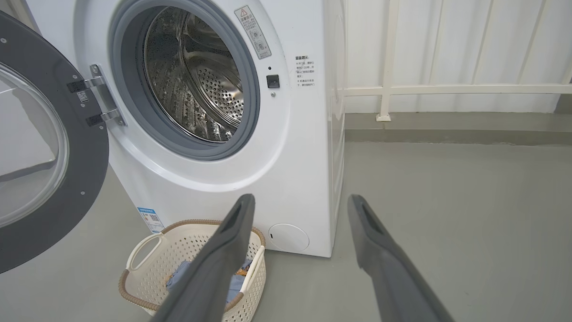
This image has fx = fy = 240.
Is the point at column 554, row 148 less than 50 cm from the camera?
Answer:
No.
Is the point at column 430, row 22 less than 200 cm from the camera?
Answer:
Yes.
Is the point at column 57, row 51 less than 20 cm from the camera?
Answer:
No.
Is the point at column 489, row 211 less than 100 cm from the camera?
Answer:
Yes.
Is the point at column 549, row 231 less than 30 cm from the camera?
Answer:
No.
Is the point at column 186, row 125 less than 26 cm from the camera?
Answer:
No.
